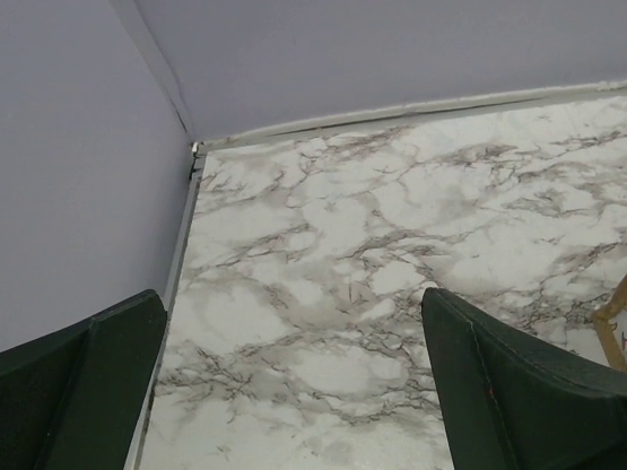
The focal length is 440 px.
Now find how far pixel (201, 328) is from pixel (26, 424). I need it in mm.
roughly 442 millimetres
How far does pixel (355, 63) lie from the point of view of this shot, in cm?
61.8 centimetres from the camera.
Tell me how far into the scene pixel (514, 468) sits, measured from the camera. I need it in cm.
It's 8.3 centimetres away.
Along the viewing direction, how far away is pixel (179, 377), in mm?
Approximately 475 millimetres.
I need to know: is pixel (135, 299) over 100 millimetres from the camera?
Yes.
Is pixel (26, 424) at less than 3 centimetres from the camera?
No.
